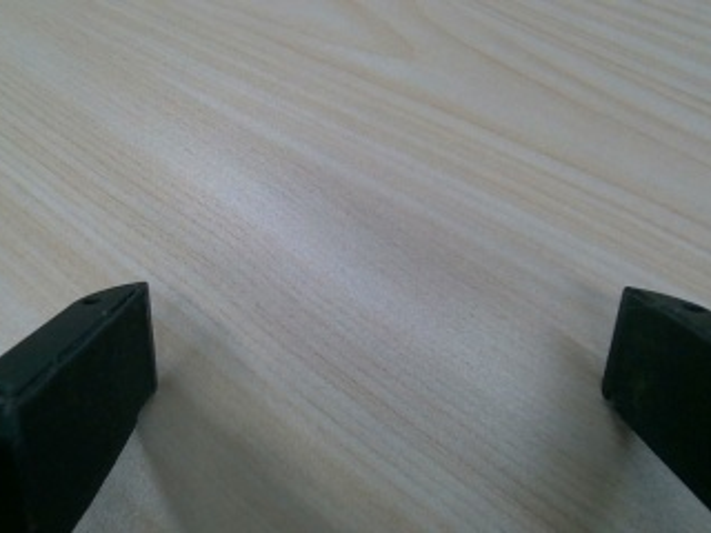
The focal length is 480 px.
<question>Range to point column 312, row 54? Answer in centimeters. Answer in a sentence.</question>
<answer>Along the camera's viewing axis, point column 312, row 54 is 14.2 cm out.</answer>
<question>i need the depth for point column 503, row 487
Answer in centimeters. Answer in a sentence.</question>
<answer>From the lens, point column 503, row 487 is about 9.1 cm away.</answer>
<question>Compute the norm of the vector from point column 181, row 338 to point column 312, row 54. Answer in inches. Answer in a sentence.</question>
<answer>Between point column 181, row 338 and point column 312, row 54, the distance is 3.6 in.</answer>
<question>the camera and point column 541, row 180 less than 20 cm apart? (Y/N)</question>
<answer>Y</answer>
